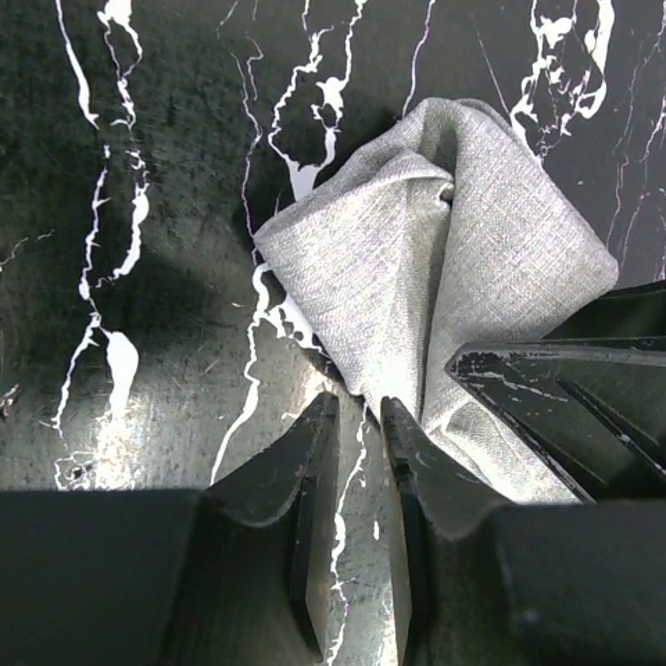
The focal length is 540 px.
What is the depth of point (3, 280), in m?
0.139
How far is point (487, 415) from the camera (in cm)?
22.4
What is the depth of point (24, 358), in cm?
14.6
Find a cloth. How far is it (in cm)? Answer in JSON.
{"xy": [443, 243], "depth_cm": 18.7}
